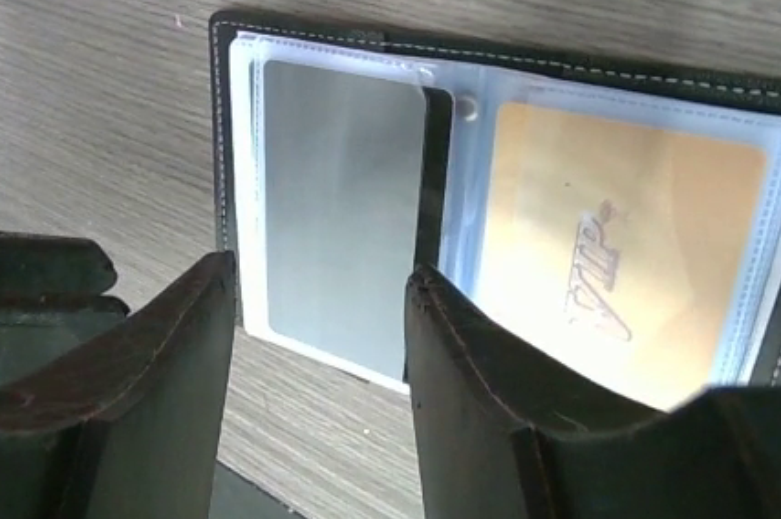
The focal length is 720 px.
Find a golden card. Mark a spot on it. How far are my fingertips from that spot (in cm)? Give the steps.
Where the fingertips would meet: at (316, 274), depth ≈ 14.9 cm
Golden card: at (617, 220), depth ≈ 15.6 cm
Ahead = object depth − fingertip depth = 15.6 − 14.9 = 0.7 cm
Right of the fingertips ≈ 6.5 cm
Down from the fingertips ≈ -1.1 cm
Straight-line distance = √(ahead² + right² + down²) = √(0.7² + 6.5² + (-1.1)²) = 6.6 cm
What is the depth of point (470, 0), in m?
0.17
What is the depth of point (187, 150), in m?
0.23
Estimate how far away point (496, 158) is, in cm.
16.6
